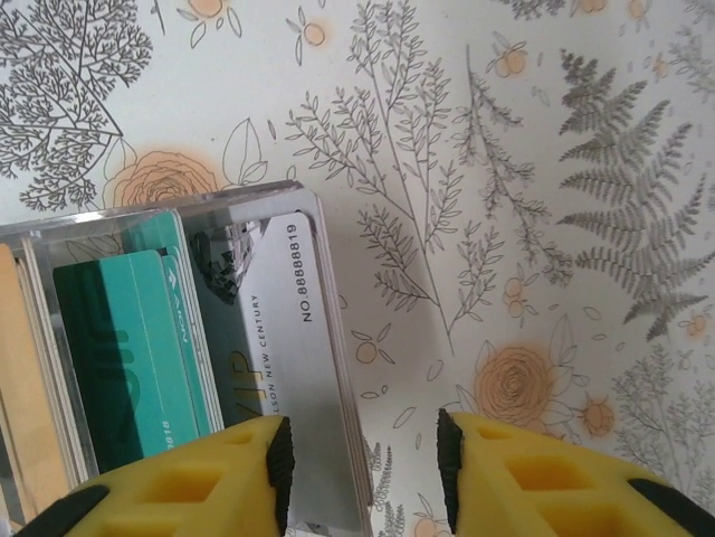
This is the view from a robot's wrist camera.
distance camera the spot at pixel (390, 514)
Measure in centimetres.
19.4 cm

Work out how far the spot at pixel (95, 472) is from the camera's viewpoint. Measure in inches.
4.4 in

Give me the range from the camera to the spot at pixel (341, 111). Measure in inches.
7.0 in

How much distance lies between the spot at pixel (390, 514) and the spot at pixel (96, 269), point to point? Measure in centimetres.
15.8 cm

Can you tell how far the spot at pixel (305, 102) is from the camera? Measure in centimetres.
17.5 cm

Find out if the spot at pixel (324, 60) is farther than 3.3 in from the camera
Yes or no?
yes

